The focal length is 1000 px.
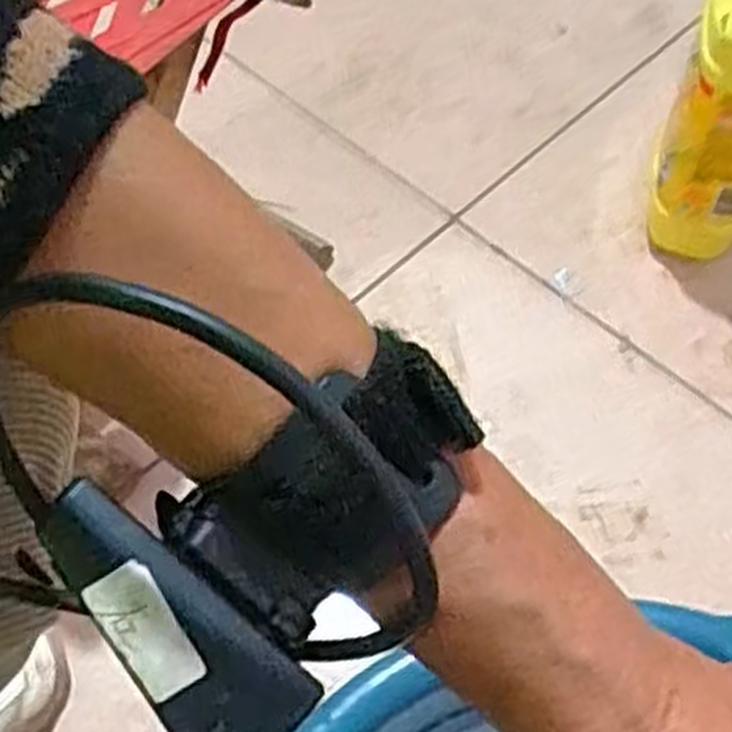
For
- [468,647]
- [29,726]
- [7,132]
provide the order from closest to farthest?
[7,132]
[468,647]
[29,726]

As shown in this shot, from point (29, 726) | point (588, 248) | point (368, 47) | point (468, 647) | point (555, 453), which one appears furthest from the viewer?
point (368, 47)

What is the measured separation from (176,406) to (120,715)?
0.407 m

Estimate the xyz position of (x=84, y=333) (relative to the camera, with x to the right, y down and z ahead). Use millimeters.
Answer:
(-52, -6, 181)

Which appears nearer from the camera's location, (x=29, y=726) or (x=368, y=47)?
(x=29, y=726)

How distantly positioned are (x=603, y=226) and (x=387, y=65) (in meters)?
0.236

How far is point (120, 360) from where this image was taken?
0.187m

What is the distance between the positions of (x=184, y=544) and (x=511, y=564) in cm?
6.7

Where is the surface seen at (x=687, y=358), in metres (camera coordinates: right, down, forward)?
(0.205, -0.005, 0.664)

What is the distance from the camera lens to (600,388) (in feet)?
2.145

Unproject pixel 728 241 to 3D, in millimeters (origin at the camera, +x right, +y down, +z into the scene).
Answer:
(237, -83, 680)

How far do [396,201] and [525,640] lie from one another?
564 millimetres

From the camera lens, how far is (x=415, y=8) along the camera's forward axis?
86.6 centimetres

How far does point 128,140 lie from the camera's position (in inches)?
7.37

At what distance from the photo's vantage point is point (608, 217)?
0.727 meters

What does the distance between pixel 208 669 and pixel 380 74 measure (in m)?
0.683

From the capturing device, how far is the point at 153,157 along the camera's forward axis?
19.1cm

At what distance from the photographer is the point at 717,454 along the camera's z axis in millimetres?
627

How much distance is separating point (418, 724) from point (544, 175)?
0.443 meters

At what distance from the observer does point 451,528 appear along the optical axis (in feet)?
0.657

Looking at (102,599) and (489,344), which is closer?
(102,599)

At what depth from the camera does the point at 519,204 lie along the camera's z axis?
74.1cm

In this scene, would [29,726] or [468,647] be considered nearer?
[468,647]
